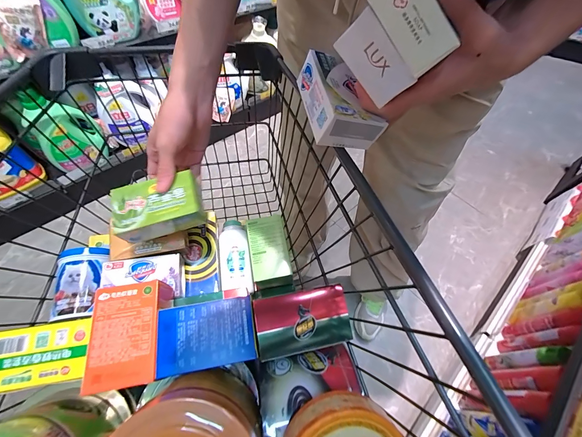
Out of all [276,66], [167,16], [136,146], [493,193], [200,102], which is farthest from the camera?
[493,193]

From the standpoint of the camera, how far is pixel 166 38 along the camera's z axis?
973mm

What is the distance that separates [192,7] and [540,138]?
208.3 cm

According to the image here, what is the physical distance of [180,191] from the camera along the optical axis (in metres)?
0.325

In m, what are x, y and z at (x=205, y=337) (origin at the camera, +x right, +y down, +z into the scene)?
(-0.090, 0.125, 0.273)

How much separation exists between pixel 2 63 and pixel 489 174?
2.034 m

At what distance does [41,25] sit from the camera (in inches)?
29.30

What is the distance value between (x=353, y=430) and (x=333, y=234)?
38.39 inches

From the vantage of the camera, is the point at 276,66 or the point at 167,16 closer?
the point at 276,66

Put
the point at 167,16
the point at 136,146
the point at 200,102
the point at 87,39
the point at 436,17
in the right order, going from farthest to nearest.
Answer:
the point at 136,146
the point at 167,16
the point at 87,39
the point at 200,102
the point at 436,17

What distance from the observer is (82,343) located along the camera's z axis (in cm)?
27.4

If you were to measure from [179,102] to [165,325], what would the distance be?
252 millimetres

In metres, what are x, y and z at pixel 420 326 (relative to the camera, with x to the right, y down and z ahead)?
(0.480, 0.399, 0.963)

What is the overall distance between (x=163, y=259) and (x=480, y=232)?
4.430 feet

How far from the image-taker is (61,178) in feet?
3.294

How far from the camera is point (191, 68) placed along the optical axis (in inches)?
12.03

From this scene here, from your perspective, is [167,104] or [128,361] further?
[167,104]

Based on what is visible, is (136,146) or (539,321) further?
(136,146)

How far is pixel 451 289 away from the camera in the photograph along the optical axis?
105.6 centimetres

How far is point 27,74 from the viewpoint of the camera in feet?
1.136

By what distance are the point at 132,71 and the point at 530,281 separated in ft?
5.302

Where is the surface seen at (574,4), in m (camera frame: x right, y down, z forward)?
(0.247, -0.186, 0.228)

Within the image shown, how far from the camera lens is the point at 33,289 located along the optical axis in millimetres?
979
